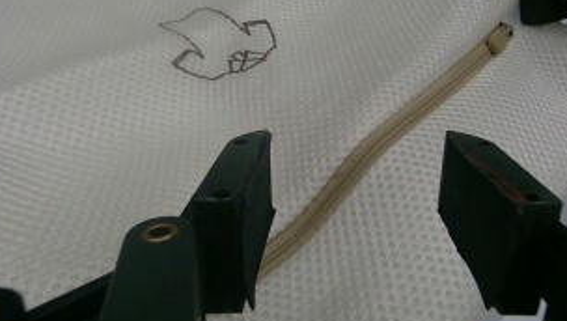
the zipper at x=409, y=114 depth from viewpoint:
0.194 m
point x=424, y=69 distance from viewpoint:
0.206 m
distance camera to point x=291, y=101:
0.218 m
